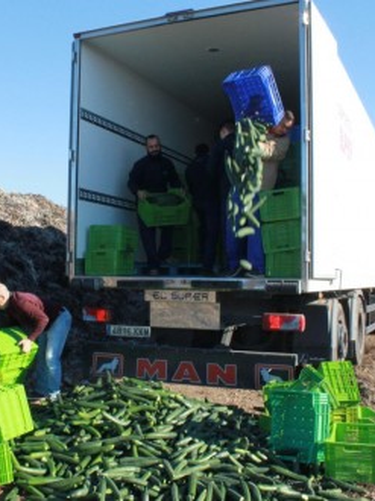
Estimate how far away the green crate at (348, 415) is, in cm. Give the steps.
Endpoints: (331, 414), (361, 414)
Real span ≈ 24.7 cm
Apparent span = 361 - 331 = 30 px
Focal length ≈ 660 px
Distance from the camera = focal length · real span / apparent span = 660 · 24.7 / 30 = 543.4 cm
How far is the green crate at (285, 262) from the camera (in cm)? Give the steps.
Endpoints: (265, 264), (301, 264)
Real span ≈ 34.6 cm
Apparent span = 301 - 265 = 36 px
Distance from the camera = focal length · real span / apparent span = 660 · 34.6 / 36 = 634.3 cm
